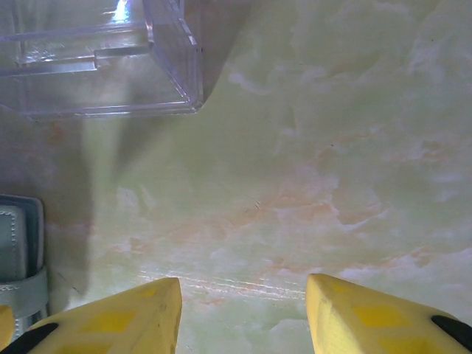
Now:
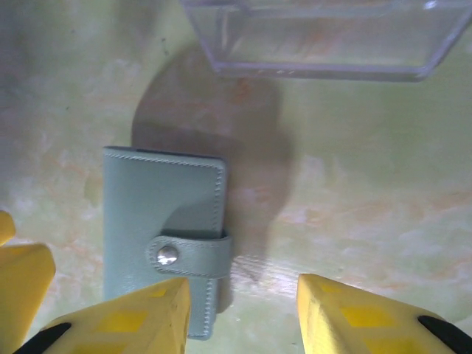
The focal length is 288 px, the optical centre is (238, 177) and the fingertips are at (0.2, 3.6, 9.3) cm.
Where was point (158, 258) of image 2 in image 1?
out of view
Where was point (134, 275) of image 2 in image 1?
out of view
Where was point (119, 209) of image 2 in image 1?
out of view
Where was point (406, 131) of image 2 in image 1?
[196, 158]
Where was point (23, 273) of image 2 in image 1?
out of view
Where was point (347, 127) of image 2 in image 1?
[148, 159]
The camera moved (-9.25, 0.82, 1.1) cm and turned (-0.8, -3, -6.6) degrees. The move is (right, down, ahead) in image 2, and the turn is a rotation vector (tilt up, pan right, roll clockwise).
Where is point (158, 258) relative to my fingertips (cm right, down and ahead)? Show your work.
Same point in image 1: out of view, so can't triangulate
Estimated depth ≈ 15.1 cm
Right of the camera = (x − centre x) × depth / focal length = (158 − 238) × 15.1 / 288 = -4.2 cm
Down from the camera = (y − centre y) × depth / focal length = (258 − 177) × 15.1 / 288 = 4.2 cm
From the fingertips = (right, down, depth) − fingertips = (-4.2, 4.2, 15.1) − (0.2, 3.6, 9.3) = (-4.4, 0.6, 5.8) cm
Is that point where the fingertips would close? no
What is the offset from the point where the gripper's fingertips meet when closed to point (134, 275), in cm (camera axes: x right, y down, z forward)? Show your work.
Same point in image 1: out of view, so can't triangulate
Estimated depth ≈ 16.3 cm
Right of the camera = (x − centre x) × depth / focal length = (134 − 238) × 16.3 / 288 = -5.9 cm
Down from the camera = (y − centre y) × depth / focal length = (275 − 177) × 16.3 / 288 = 5.5 cm
From the fingertips = (right, down, depth) − fingertips = (-5.9, 5.5, 16.3) − (0.2, 3.6, 9.3) = (-6.1, 1.9, 7.0) cm
Is that point where the fingertips would close? no
